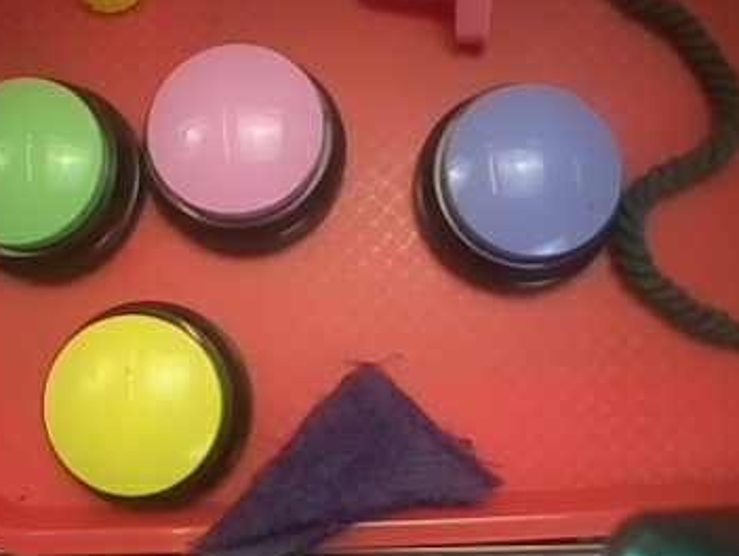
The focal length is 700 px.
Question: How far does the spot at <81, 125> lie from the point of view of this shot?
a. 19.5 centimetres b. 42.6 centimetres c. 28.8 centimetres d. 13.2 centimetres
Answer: c. 28.8 centimetres

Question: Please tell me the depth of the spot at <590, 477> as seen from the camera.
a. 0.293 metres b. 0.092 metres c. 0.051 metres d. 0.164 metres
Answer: a. 0.293 metres

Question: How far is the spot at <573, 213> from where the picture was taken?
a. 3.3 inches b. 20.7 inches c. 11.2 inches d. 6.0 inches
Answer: c. 11.2 inches

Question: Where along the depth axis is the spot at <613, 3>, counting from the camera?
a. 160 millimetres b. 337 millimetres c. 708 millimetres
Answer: b. 337 millimetres

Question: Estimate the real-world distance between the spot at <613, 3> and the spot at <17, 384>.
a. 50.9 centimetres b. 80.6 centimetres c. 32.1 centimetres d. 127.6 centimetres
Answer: c. 32.1 centimetres

